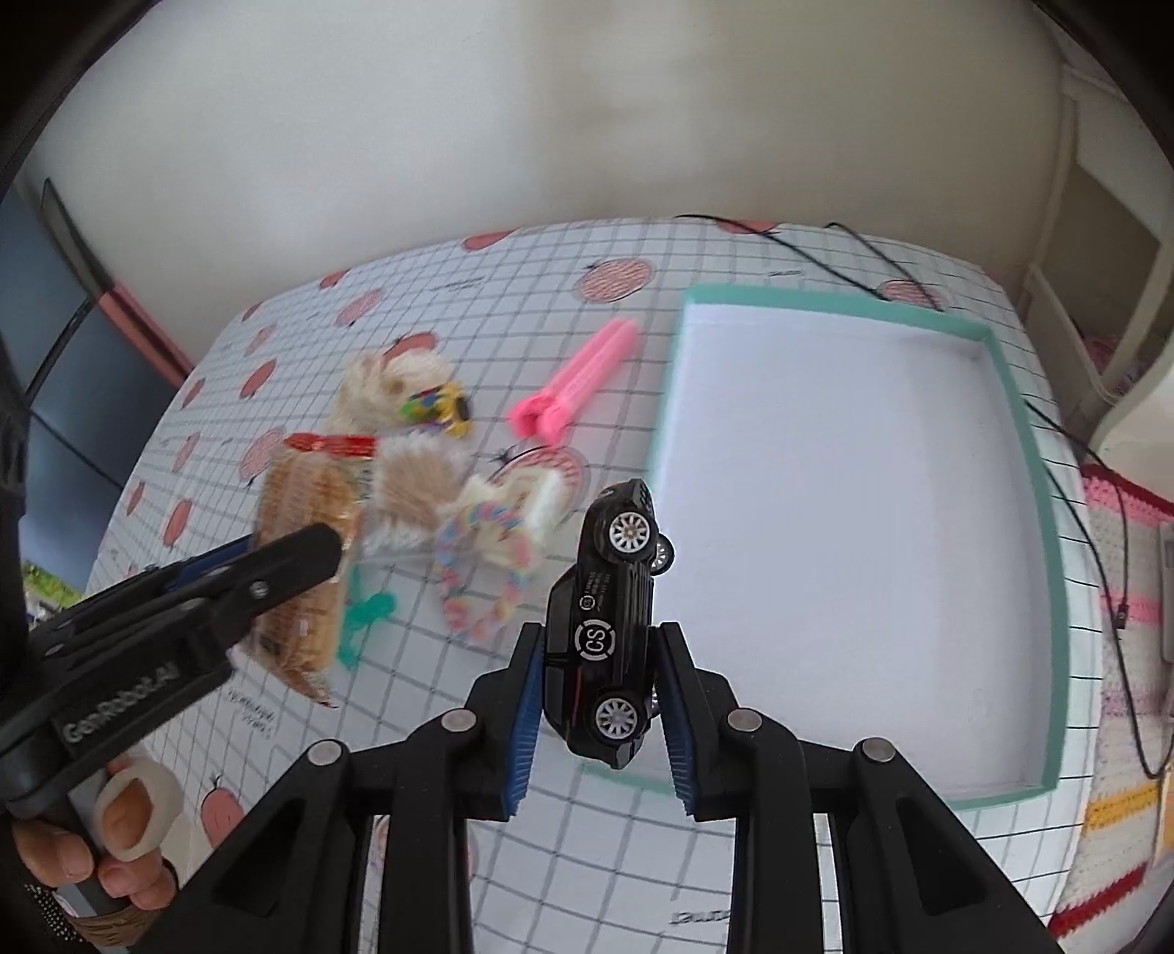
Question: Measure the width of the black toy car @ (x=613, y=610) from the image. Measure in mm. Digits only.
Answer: 26

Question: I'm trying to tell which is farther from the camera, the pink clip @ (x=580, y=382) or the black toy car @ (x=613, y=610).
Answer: pink clip

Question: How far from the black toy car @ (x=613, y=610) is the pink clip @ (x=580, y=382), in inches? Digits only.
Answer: 7.7

